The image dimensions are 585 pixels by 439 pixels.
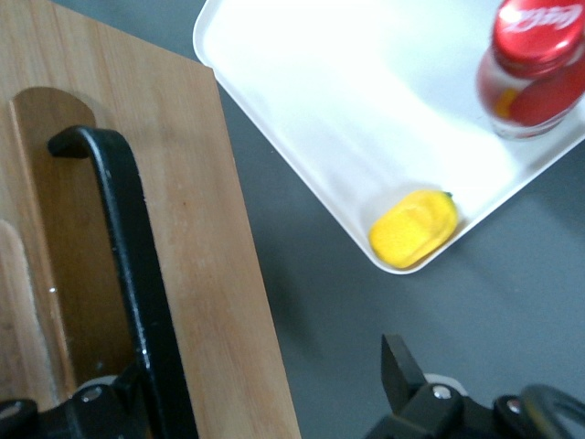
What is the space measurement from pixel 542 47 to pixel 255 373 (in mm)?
205

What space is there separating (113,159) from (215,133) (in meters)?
0.10

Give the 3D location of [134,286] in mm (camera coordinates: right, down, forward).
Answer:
(-51, 21, 110)

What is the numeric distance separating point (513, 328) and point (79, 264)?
318 mm

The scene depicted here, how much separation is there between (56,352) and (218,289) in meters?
0.07

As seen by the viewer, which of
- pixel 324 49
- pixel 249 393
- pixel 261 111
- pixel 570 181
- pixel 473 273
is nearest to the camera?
pixel 249 393

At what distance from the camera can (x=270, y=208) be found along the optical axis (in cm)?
40.7

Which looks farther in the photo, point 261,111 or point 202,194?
point 261,111

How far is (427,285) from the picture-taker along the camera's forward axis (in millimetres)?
325

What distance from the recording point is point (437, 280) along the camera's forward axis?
32.0 centimetres

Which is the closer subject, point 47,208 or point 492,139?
point 47,208

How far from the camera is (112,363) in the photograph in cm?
13.1

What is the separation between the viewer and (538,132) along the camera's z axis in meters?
0.24

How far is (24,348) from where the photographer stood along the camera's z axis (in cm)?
11.8

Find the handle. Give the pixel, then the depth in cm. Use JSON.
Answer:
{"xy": [132, 274], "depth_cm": 11.1}

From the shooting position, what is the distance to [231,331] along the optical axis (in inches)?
7.04

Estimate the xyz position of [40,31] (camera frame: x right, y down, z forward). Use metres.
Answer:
(-0.103, -0.076, 0.140)

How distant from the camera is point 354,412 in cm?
37.6
